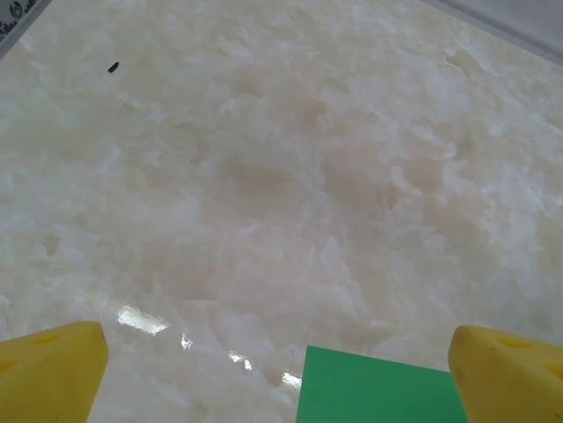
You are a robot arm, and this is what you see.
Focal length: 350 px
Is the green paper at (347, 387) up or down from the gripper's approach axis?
Down
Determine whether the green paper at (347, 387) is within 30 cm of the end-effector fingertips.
Yes
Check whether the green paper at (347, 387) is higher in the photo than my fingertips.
No
